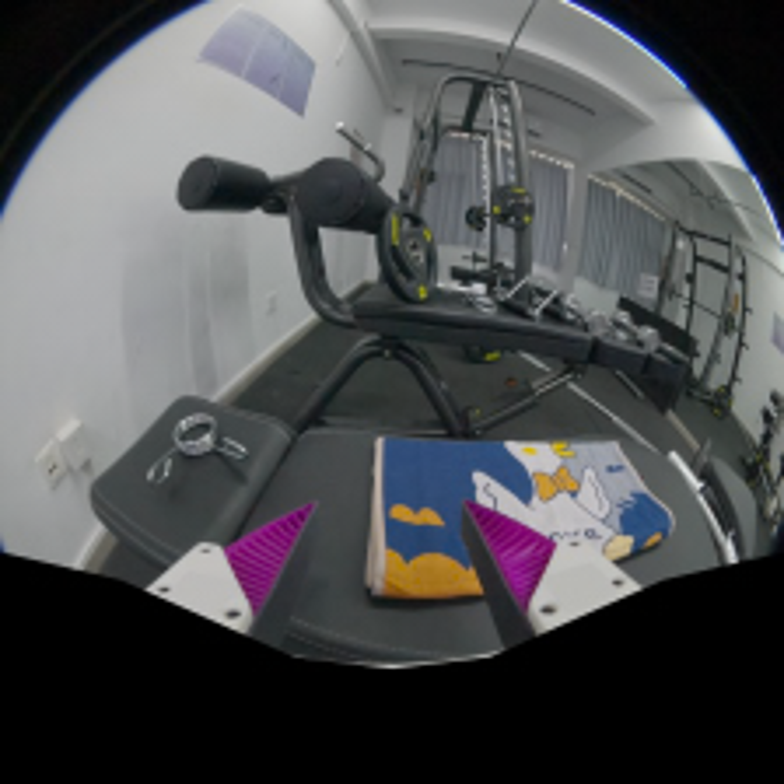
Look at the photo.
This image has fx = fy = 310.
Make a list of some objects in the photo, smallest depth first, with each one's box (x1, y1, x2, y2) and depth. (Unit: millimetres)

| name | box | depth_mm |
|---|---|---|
| black weight bench | [91, 396, 721, 662] | 262 |
| blue cartoon towel | [368, 438, 676, 598] | 296 |
| metal spring collar | [147, 413, 248, 483] | 324 |
| black weight plate | [378, 206, 438, 304] | 685 |
| black weight bench | [294, 284, 690, 438] | 708 |
| black weight plate | [494, 186, 536, 231] | 1626 |
| black weight plate | [462, 346, 500, 364] | 1990 |
| black weight plate | [466, 206, 486, 231] | 2974 |
| gray curtain | [497, 158, 570, 270] | 3417 |
| gray curtain | [581, 182, 665, 301] | 3559 |
| gray curtain | [424, 136, 486, 248] | 3598 |

